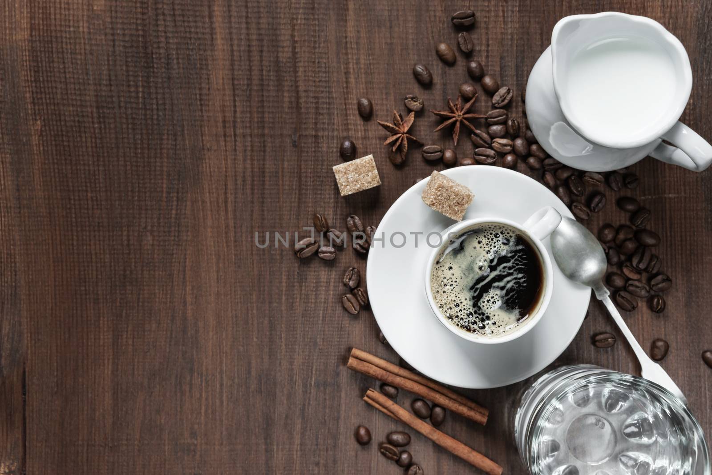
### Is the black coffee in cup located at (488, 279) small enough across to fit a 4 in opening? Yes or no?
Yes.

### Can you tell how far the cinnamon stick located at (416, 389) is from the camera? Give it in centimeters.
It's 36.9 cm away.

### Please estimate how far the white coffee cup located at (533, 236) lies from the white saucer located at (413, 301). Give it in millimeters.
approx 72 mm

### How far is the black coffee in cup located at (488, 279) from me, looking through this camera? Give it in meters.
Roughly 0.335 m from the viewpoint.

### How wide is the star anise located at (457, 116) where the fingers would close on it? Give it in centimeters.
Approximately 3.1 cm.

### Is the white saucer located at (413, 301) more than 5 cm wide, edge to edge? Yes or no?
Yes.

